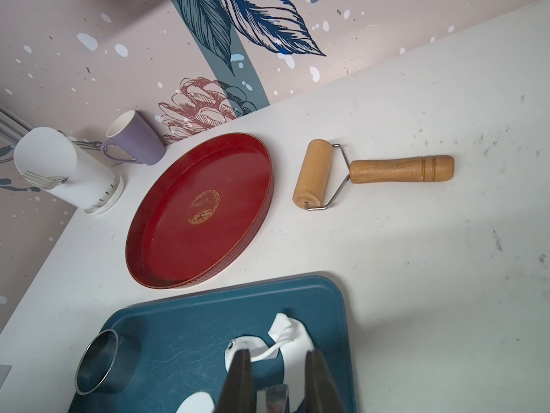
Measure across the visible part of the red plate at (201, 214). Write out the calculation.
Real size ≈ 29.7 cm
Opposite edges: (135, 279), (266, 148)
Size in the image = √((266 - 135)² + (279 - 148)²) = 185 px
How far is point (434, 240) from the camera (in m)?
0.268
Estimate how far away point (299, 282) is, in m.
0.297
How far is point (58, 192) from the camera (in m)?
0.539
